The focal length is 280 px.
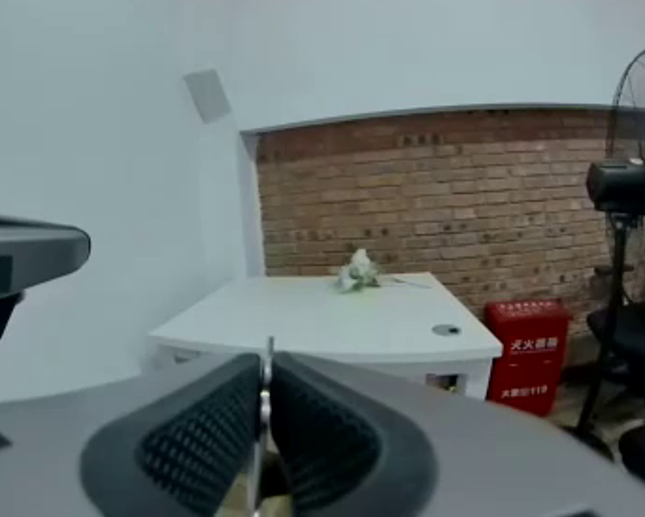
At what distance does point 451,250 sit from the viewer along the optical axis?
1.331 metres

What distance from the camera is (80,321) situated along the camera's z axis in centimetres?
52.8

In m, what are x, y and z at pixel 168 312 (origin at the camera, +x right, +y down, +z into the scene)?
(-0.515, 0.199, 0.886)

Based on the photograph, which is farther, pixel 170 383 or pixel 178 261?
pixel 178 261

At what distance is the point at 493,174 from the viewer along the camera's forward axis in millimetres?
1255

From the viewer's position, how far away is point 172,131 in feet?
2.904

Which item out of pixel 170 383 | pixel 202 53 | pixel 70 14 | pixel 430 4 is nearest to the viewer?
pixel 170 383

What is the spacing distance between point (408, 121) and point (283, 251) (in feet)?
2.816

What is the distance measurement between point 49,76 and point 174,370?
0.770 m

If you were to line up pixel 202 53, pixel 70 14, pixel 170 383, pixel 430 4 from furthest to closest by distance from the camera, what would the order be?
pixel 430 4, pixel 202 53, pixel 70 14, pixel 170 383

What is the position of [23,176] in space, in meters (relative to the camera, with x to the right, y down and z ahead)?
(-0.596, -0.146, 0.364)

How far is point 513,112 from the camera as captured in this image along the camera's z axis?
118.6 centimetres

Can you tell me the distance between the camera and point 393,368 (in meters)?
0.592

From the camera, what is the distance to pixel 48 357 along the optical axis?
432mm

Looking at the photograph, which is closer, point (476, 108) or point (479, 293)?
point (476, 108)

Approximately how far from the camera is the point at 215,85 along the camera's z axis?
963 mm

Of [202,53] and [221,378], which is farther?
[202,53]

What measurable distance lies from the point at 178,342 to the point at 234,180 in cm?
73.9

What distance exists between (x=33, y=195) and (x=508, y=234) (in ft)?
5.704

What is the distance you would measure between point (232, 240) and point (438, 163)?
3.278ft

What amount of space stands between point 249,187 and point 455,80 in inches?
40.87

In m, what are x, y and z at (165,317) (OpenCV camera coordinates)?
(-0.517, 0.215, 0.863)

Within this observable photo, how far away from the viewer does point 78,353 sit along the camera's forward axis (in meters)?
0.515
